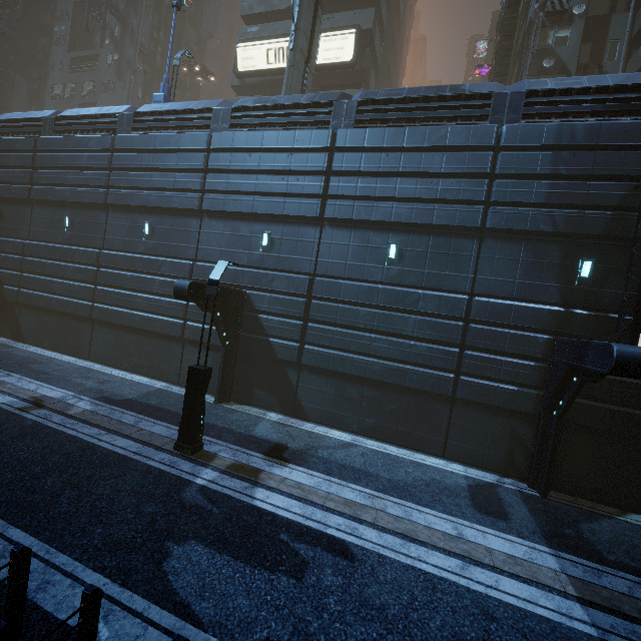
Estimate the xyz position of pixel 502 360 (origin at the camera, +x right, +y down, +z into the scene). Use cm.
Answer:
(618, 134, 1089)

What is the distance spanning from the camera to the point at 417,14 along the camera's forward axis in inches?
2913

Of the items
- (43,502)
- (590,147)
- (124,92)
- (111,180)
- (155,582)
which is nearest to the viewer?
(155,582)

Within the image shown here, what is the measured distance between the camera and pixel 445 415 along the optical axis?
11.6 meters

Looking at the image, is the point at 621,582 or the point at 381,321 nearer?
the point at 621,582

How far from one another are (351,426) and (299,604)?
7.76 metres

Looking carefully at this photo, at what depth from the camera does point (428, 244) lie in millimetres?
11883

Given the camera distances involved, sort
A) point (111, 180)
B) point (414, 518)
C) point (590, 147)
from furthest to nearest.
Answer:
point (111, 180), point (590, 147), point (414, 518)

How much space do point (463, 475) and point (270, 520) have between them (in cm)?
685

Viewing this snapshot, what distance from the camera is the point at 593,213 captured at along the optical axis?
33.3 feet

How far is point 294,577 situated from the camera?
18.3 ft

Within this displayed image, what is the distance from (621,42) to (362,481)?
3050cm

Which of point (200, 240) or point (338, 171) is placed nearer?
point (338, 171)

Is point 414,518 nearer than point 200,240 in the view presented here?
Yes

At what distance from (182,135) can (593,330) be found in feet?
60.2

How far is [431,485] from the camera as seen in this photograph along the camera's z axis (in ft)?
31.3

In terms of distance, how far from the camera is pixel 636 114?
10.4 meters

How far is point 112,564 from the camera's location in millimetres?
5285

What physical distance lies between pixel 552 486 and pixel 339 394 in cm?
770

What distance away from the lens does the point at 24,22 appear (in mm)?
38750

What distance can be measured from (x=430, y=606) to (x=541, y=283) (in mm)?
9788

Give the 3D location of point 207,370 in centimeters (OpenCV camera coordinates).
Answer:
(-323, 142, 920)

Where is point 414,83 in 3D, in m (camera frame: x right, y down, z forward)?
(17.65, -44.64, 60.41)
